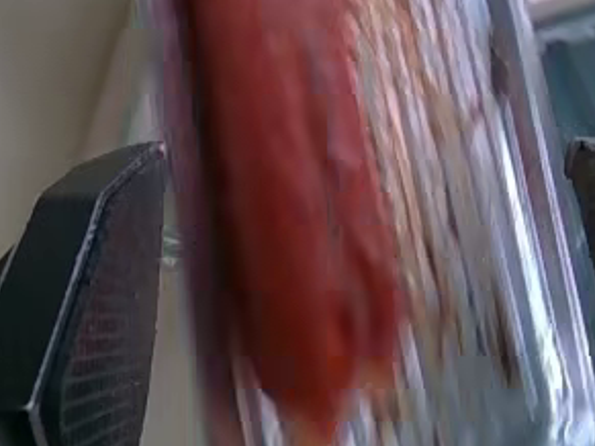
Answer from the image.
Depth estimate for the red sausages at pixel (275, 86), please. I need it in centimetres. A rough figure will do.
Close to 11 centimeters.
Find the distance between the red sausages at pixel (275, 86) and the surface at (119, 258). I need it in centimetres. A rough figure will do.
Around 4 centimeters.
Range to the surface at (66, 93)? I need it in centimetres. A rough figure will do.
About 23 centimeters.
